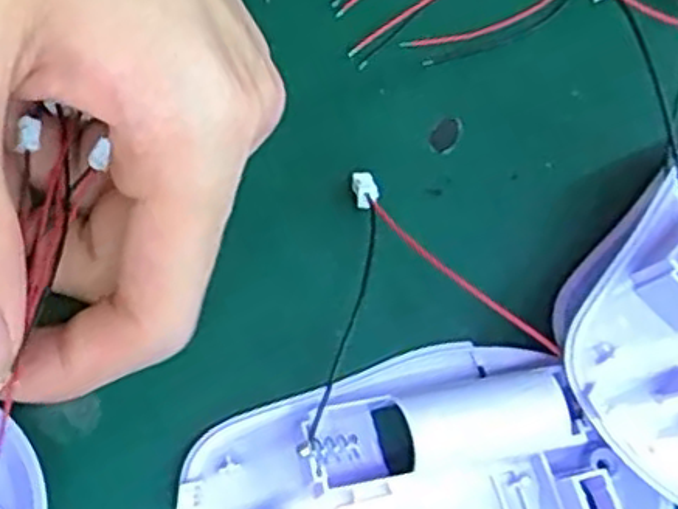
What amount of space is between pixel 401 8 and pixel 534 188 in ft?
0.191

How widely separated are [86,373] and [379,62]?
109mm

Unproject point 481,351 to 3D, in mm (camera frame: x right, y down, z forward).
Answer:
(30, 21, 200)

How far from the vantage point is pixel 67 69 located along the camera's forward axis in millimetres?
149

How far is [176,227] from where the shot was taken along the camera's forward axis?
0.153 metres

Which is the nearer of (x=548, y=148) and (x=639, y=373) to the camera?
(x=639, y=373)

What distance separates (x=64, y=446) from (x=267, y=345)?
4.9 centimetres

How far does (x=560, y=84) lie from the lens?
230mm

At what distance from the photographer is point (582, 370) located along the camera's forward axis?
184 millimetres

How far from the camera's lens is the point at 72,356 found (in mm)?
168

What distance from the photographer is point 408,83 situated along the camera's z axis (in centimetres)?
22.4

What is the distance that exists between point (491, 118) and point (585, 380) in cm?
7.2

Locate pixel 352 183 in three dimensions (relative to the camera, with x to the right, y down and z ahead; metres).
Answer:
(0.002, -0.017, 0.210)

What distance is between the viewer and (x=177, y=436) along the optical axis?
0.608 ft

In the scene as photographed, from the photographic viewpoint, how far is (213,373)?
19.1 centimetres

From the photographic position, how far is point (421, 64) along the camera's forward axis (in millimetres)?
226

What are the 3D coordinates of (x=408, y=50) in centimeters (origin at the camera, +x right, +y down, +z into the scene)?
(1.7, -5.2, 22.7)

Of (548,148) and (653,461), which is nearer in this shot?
(653,461)

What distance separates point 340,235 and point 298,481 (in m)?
0.057
